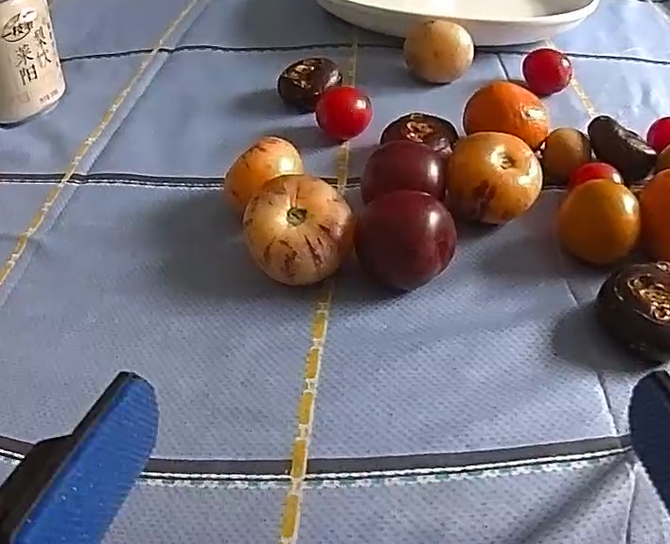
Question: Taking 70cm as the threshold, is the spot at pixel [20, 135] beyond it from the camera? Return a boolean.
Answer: false

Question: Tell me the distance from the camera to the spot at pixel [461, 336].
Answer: That's 21.4cm.

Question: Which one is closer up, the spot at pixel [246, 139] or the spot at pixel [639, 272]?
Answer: The closer one is the spot at pixel [639, 272].

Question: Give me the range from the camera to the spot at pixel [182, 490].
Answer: About 16.7cm.

